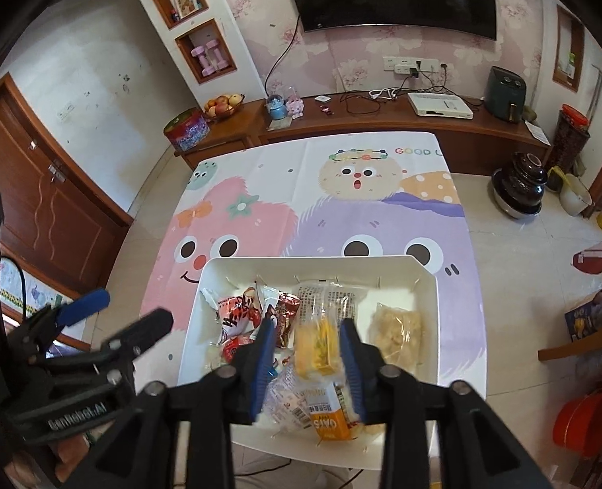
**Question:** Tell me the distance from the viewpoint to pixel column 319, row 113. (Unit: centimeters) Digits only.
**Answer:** 121.0

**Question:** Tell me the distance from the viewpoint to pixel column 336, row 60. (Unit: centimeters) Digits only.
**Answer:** 110.7

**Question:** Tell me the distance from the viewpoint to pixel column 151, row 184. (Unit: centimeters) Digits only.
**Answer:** 208.7

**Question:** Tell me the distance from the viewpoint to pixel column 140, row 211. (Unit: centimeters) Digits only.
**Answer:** 191.7

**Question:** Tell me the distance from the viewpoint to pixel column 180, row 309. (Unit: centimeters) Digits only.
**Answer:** 41.9

